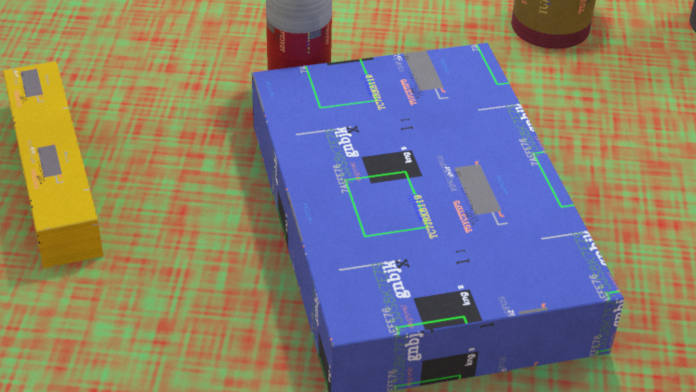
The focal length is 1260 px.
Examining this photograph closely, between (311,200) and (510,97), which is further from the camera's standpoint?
(510,97)

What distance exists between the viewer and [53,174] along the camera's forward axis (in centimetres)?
90.0

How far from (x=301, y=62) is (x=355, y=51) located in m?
0.114

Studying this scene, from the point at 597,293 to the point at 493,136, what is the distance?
6.37 inches

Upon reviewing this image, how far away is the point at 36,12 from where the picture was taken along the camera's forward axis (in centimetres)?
111.1

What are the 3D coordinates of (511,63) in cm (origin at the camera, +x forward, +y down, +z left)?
(107.2, -11.3, -13.9)

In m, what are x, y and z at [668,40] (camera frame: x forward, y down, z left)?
(1.101, -0.136, -0.280)

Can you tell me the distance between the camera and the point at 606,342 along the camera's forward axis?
2.723ft

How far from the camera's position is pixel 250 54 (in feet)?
3.519

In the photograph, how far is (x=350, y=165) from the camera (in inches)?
34.99

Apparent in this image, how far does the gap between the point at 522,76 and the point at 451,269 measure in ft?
0.968

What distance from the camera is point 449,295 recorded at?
80.0 cm

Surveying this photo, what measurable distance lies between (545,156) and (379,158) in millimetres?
119

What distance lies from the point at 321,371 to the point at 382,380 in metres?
0.045

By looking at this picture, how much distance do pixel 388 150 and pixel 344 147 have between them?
0.104ft

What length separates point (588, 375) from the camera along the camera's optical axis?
826 millimetres

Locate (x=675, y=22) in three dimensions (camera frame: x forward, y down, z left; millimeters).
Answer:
(1121, -154, -291)

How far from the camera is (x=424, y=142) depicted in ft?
2.983

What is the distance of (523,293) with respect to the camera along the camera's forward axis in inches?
31.62
